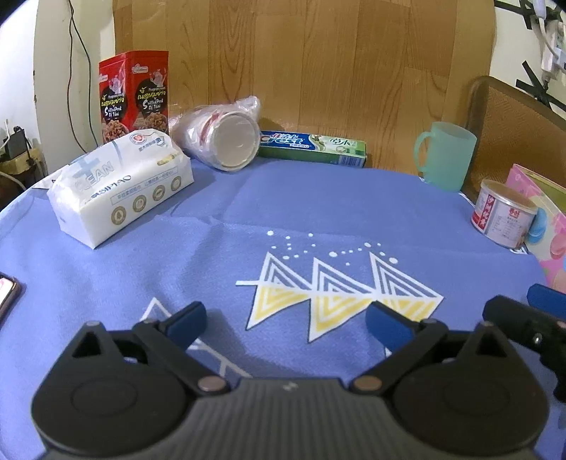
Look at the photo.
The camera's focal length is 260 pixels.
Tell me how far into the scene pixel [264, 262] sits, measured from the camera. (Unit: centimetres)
18.7
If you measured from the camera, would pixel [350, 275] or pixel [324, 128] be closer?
pixel [350, 275]
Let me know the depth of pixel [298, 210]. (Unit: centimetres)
25.2
